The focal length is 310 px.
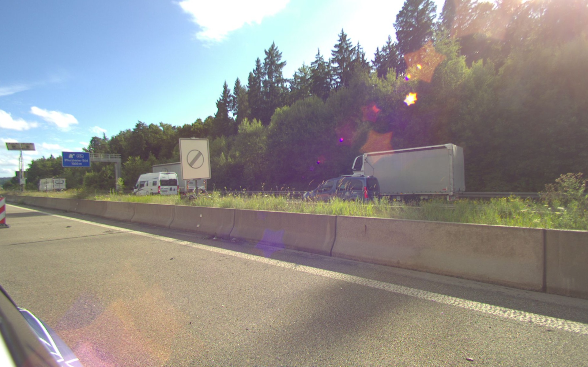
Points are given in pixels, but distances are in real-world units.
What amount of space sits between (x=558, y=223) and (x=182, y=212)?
1029cm

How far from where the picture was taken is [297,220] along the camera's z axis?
7.36 m

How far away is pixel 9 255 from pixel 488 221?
1005cm

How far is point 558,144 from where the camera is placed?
19.4 metres

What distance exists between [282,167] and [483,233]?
97.9 ft

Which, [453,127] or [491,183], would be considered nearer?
[491,183]

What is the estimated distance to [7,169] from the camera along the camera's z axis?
12246mm

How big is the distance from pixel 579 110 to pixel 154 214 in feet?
80.9

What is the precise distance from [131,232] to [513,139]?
24528 mm

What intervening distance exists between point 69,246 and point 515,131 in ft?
87.2

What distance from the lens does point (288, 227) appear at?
752 centimetres

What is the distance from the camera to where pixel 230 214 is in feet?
29.7

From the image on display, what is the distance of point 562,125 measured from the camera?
18786 mm

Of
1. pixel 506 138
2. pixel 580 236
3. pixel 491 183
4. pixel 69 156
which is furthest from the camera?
pixel 69 156

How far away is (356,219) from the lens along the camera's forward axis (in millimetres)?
6310

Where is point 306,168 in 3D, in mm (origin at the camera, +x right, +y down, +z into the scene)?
(1823, -1436, 32981)

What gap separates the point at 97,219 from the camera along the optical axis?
50.5 feet

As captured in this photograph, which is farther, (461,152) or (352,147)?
(352,147)

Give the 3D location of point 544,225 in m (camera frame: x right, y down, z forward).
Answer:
(3.82, 0.63, 4.58)

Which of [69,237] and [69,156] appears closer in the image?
[69,237]

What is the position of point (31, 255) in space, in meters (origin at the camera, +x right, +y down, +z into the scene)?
(-5.81, 1.61, 6.88)

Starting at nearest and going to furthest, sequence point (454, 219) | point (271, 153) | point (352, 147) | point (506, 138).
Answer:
point (454, 219) < point (506, 138) < point (352, 147) < point (271, 153)

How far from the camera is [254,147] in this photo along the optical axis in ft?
139
